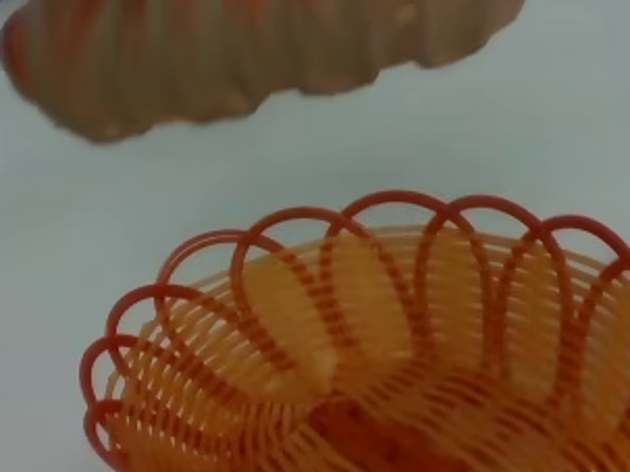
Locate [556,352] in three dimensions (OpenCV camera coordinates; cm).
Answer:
(7.2, 3.5, 38.0)

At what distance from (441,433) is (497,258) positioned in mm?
59

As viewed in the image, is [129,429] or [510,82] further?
[510,82]

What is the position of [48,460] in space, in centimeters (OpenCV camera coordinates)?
(-8.8, 7.4, 41.9)

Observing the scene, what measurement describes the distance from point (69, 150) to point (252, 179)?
128 millimetres

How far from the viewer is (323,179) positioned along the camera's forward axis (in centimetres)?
54.5

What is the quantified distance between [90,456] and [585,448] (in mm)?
160

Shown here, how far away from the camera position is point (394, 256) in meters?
0.411

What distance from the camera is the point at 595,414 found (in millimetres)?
360

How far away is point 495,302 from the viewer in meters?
0.395

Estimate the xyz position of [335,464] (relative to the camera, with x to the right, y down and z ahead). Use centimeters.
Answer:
(0.6, 6.8, 37.7)

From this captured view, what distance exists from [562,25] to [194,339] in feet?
0.994

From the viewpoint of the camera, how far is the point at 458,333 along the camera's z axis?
1.327ft

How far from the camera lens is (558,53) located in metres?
0.596

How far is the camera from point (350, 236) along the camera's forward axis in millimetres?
420

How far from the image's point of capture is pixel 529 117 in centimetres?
54.7

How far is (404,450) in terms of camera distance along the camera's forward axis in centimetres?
37.4

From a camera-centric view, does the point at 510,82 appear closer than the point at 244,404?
No

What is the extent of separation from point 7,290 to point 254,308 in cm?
16.1

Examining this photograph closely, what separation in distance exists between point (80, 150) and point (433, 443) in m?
0.325
